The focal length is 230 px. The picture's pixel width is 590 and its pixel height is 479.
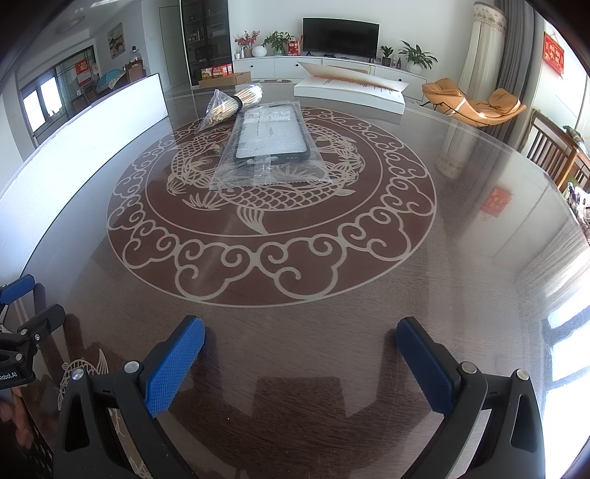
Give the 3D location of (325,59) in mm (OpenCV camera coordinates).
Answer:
(303, -2217, 1883)

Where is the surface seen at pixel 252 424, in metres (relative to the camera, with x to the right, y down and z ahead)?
(-0.022, 0.082, 0.084)

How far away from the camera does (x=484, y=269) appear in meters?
0.133

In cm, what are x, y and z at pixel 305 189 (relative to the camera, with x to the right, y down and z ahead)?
(0.5, -5.1, 18.0)

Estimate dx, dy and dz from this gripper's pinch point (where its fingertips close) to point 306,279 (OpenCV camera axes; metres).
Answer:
(0.004, -0.021, 0.002)

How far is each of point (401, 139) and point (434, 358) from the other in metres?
0.274

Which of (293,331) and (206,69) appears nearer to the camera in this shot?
(293,331)

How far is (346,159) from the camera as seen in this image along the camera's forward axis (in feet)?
0.687

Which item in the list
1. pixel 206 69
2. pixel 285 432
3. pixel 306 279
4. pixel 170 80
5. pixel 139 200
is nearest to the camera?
pixel 285 432

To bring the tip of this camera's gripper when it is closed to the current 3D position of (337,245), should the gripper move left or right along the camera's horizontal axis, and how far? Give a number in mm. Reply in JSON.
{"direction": "right", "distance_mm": 24}

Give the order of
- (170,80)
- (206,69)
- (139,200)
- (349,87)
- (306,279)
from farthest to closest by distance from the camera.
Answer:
(170,80)
(206,69)
(349,87)
(139,200)
(306,279)

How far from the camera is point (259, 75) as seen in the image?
2.240 m

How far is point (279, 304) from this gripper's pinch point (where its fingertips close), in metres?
0.016

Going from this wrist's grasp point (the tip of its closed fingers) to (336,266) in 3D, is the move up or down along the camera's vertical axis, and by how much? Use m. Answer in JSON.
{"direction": "up", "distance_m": 0.029}

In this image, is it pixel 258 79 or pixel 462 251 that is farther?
pixel 258 79

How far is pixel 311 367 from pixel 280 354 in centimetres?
1.7

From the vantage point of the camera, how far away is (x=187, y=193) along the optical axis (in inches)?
7.13

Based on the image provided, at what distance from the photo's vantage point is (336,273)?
13.4cm

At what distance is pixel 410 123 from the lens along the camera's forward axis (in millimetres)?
296

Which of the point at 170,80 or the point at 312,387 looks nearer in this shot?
the point at 312,387

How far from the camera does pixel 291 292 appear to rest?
0.127 m

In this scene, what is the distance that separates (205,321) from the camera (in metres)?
0.115

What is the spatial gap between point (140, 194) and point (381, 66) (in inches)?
109.32

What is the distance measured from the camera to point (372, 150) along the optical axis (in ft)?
0.733

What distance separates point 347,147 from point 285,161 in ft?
0.261

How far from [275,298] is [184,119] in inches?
14.62

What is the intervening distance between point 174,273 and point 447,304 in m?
0.177
